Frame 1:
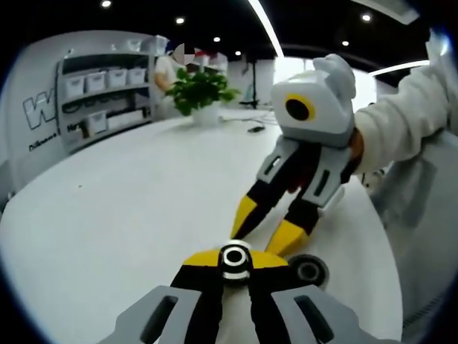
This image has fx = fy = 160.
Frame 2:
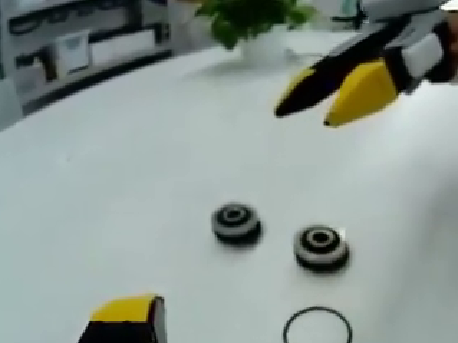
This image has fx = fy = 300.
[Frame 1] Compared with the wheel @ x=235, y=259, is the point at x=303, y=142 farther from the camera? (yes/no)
yes

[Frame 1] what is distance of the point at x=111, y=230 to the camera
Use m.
0.157 m

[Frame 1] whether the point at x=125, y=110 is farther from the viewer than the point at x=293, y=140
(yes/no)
yes

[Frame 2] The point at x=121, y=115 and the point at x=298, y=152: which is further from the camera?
the point at x=121, y=115

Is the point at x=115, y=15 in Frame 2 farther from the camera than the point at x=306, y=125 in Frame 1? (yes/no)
yes

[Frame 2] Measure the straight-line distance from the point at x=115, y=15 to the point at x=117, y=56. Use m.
0.521 m

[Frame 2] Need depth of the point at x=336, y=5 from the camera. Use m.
4.296 m

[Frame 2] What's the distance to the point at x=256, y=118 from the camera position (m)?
0.509 m

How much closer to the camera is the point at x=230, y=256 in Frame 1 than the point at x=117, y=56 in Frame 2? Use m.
2.264 m

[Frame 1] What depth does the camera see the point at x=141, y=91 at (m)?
2.298 m

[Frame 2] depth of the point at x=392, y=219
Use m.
0.247 m

